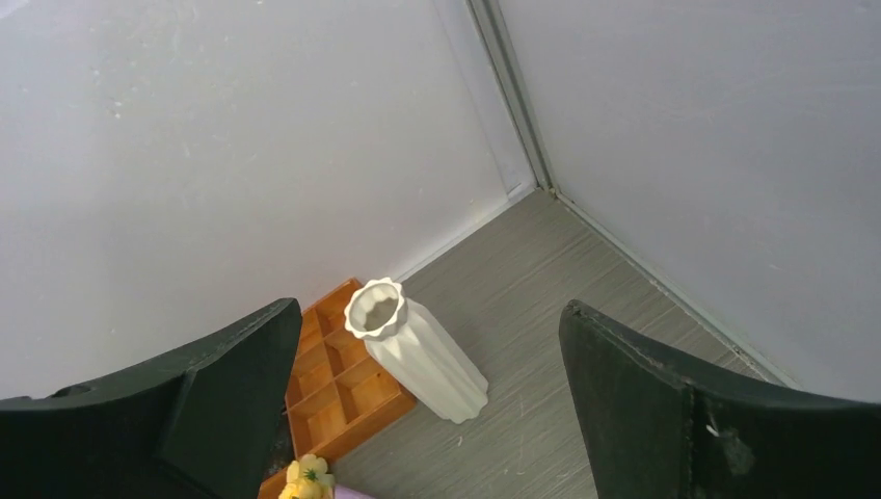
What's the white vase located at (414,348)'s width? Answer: 72 mm.
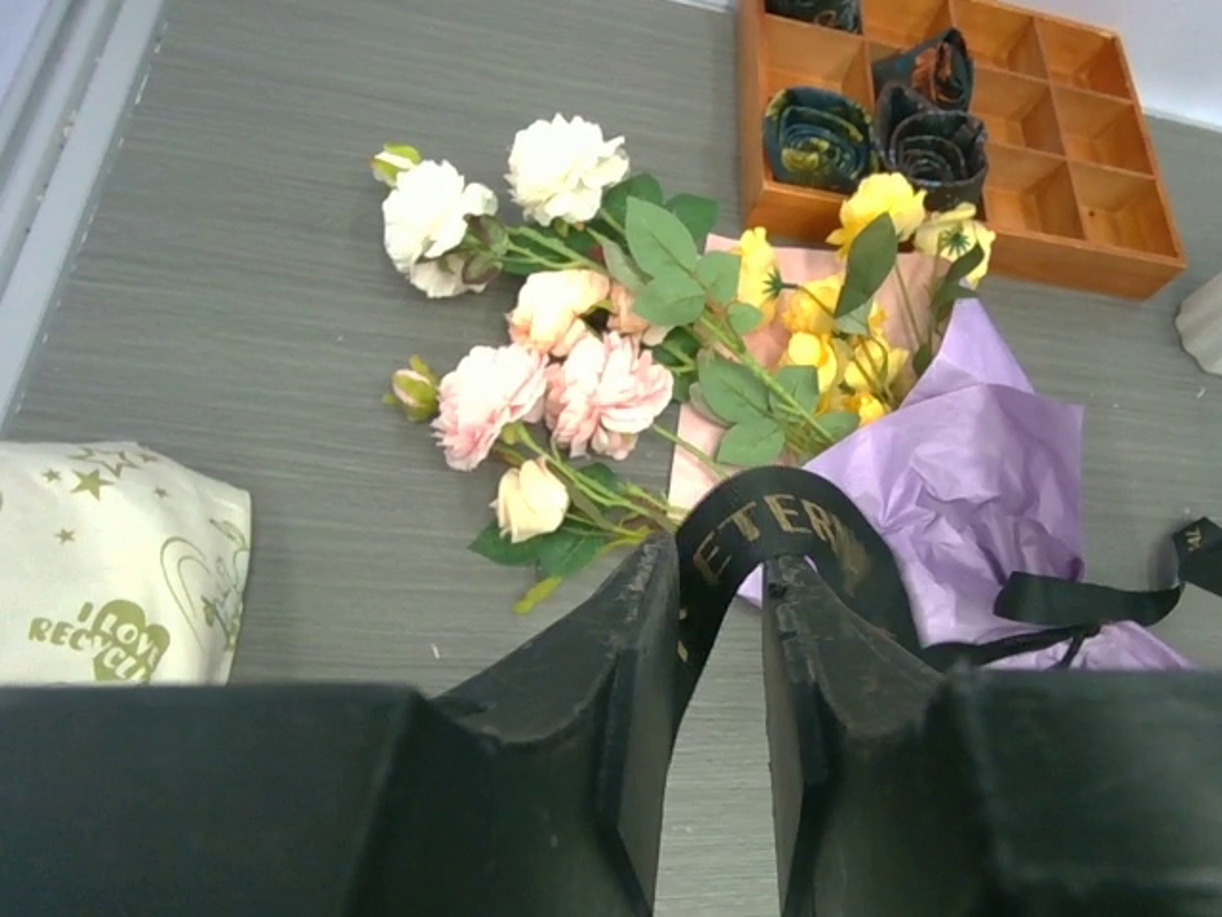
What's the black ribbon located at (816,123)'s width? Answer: 79 mm.
